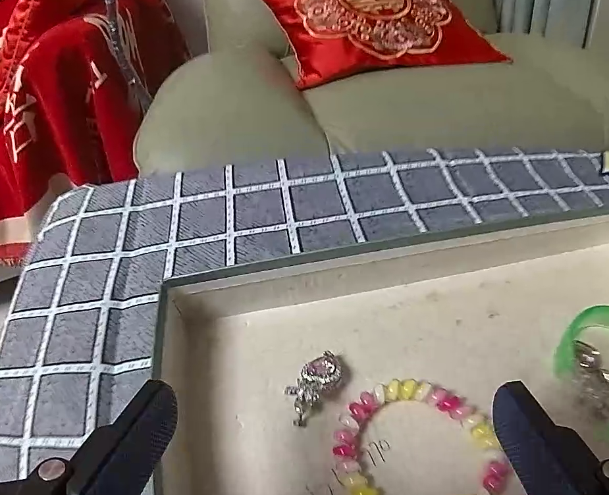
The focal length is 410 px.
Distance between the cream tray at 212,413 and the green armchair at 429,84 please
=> 59.7 centimetres
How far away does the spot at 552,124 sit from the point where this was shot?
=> 51.7 centimetres
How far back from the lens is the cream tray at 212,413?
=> 16.6 centimetres
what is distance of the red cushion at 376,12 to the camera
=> 66.6 centimetres
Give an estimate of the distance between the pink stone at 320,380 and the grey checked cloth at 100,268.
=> 16.2 centimetres
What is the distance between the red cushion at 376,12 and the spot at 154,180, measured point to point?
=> 59.2 centimetres
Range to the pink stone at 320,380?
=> 16.8 centimetres
